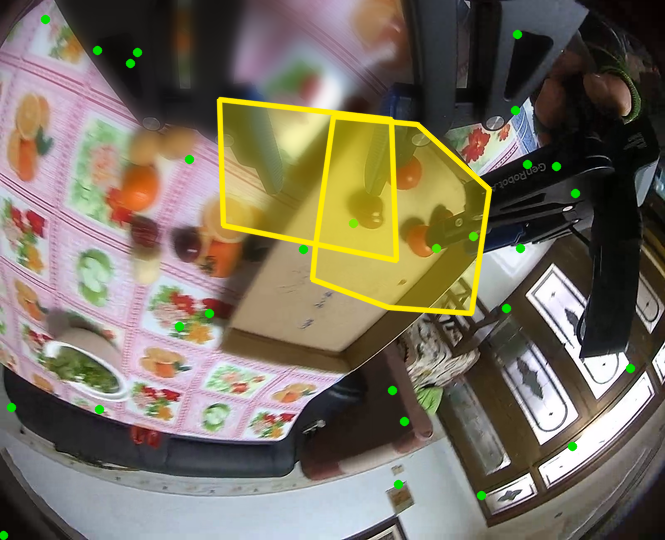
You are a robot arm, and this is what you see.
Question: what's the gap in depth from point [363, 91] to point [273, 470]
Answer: 95.8 centimeters

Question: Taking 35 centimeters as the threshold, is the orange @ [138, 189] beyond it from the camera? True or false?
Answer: false

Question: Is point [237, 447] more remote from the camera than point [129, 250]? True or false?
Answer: true

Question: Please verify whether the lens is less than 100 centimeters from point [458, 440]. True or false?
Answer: false

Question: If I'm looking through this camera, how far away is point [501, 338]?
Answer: 237.8 centimeters

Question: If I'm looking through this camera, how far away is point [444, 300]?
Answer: 183.7 centimeters

